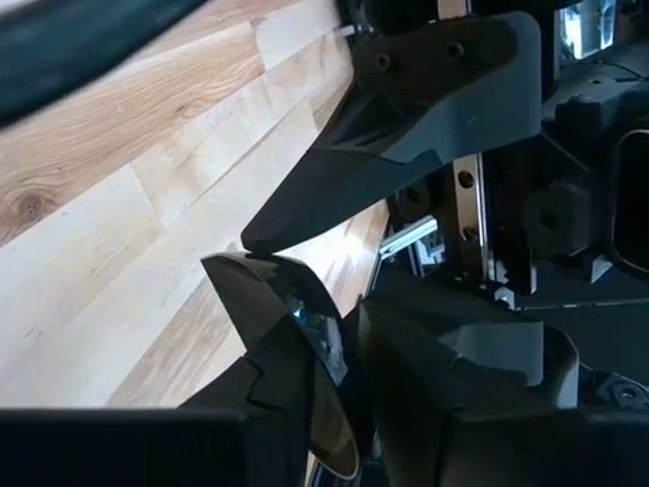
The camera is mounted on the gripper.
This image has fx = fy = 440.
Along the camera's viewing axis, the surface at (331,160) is 11.2 cm out.
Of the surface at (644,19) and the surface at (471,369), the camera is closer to the surface at (471,369).
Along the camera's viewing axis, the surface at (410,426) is 7.3 cm out.
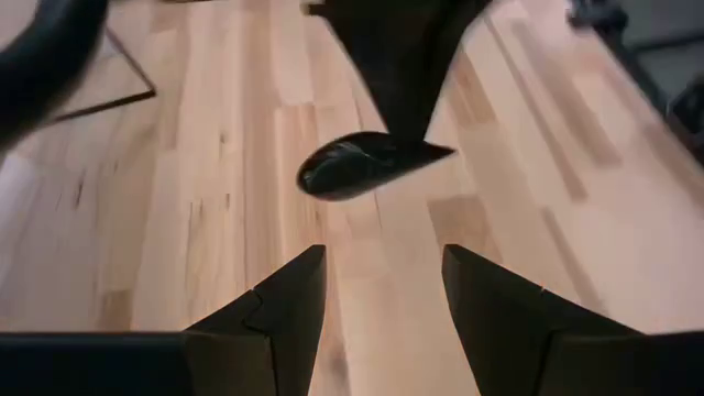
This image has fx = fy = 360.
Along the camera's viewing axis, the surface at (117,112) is 42.3 cm out.
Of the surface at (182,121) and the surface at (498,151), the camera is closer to the surface at (498,151).
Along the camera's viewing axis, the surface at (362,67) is 15.8 cm out.
